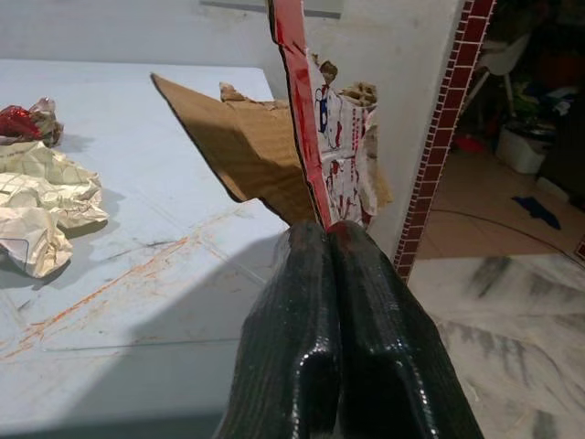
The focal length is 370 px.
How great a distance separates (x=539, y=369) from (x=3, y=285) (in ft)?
4.213

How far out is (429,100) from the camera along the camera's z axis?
930 millimetres

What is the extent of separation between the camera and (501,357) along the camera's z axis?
1.081 metres

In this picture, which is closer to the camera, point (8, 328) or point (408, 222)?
point (8, 328)

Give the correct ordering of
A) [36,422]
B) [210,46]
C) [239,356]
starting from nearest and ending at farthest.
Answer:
[239,356], [36,422], [210,46]

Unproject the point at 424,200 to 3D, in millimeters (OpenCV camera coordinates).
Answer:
(376, -47, 1048)

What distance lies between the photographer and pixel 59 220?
0.240 metres

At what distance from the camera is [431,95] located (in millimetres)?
925

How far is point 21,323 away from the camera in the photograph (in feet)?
0.625

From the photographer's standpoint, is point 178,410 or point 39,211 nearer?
point 178,410

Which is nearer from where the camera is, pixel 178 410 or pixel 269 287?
pixel 269 287

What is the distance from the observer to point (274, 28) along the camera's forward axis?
0.308ft

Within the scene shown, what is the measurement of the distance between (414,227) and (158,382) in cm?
101.6

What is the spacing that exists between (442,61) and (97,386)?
0.961 m

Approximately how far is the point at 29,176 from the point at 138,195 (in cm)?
7.5

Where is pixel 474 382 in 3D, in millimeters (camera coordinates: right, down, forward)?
(499, 452, 1004)

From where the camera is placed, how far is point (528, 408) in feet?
3.137

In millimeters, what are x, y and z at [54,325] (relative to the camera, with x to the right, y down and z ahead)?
(-124, 56, 191)

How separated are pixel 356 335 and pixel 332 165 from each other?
0.310 feet

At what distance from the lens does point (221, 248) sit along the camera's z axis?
25.8cm

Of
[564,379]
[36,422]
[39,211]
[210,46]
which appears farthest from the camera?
[564,379]

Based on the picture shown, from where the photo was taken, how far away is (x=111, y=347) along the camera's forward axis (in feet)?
0.599

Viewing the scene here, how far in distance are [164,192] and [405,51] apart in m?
0.771
